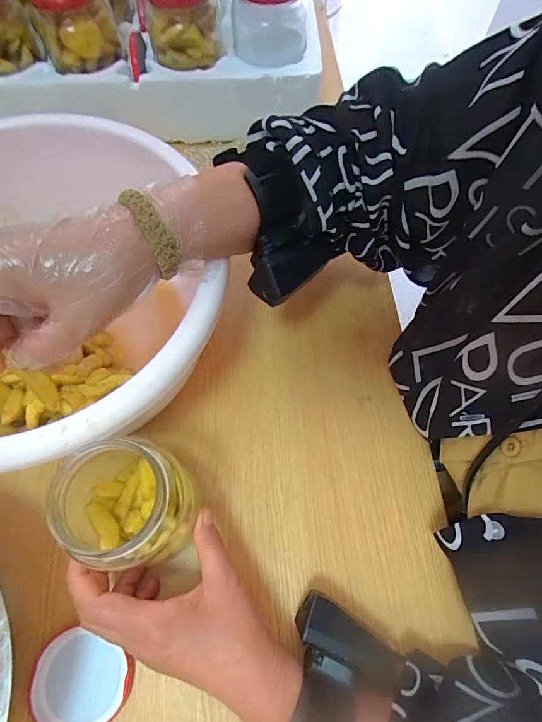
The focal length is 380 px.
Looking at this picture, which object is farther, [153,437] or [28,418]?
[153,437]

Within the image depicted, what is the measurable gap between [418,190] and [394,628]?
33.3 cm

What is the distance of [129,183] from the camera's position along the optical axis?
36.0 centimetres

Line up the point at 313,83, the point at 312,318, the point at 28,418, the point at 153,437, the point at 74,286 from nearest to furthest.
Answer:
the point at 74,286 → the point at 28,418 → the point at 153,437 → the point at 312,318 → the point at 313,83

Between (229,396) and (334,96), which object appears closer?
(229,396)

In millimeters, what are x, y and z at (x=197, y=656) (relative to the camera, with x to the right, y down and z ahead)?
(-46, 186, 215)

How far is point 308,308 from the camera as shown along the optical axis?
41.7 centimetres

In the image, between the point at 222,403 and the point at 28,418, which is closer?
the point at 28,418

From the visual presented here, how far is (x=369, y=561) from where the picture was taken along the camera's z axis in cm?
29.5

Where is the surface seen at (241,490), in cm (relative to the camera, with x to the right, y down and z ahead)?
(-2.6, 11.8, 32.2)

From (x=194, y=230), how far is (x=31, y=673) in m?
0.335

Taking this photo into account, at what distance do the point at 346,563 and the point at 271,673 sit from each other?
0.105 m

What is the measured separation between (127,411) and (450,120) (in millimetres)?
275

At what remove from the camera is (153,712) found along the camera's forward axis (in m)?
0.249

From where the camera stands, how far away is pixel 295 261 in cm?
28.6

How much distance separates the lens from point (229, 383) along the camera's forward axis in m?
0.372

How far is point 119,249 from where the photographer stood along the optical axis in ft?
0.728

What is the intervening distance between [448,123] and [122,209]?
0.691 ft

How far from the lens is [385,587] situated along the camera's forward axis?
11.22 inches

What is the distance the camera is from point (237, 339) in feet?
1.291

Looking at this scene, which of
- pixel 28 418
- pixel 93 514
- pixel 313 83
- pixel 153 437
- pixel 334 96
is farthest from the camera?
pixel 334 96

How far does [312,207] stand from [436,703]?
0.338 metres

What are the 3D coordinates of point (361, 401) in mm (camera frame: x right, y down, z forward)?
(87, 43, 361)
